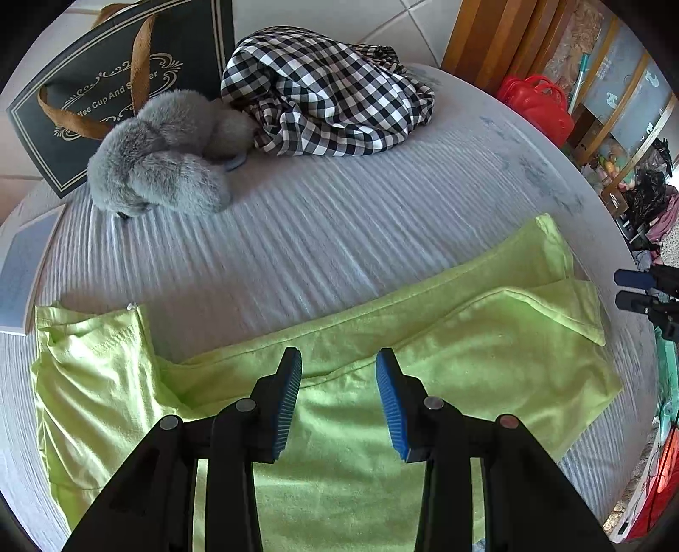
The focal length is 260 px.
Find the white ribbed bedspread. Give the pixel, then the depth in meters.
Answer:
(323,238), 0.184 meters

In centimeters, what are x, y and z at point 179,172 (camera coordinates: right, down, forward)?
(-11.5, -8.4, 15.1)

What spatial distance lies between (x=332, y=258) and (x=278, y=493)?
0.506 ft

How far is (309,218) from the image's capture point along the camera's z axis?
0.622 ft

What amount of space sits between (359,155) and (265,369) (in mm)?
199

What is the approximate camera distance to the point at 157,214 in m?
0.180

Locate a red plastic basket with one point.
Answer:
(537, 104)

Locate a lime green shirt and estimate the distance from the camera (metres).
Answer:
(340, 408), 0.135 metres

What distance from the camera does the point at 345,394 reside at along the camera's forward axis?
0.452 feet

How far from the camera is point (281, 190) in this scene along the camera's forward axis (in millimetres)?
198

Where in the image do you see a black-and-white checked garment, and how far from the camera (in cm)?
[327,94], 19.1 cm

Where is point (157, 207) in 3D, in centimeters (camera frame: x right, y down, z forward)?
(-15.9, -7.2, 18.3)

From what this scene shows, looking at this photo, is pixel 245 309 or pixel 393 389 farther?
pixel 245 309

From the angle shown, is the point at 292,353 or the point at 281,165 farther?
the point at 281,165

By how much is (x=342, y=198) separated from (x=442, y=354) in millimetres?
137

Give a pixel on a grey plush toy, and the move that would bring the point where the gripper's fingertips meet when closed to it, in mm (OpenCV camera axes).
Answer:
[166, 153], offset (-126, -134, 13)

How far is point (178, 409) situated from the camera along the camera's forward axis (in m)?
0.112

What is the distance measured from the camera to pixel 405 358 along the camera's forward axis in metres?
0.147

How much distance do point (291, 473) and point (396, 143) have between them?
28.6 centimetres

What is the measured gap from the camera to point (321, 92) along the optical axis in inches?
7.48

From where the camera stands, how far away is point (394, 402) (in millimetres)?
81

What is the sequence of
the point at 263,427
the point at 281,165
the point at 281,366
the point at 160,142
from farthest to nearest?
the point at 281,165
the point at 160,142
the point at 281,366
the point at 263,427

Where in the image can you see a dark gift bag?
(106,85)
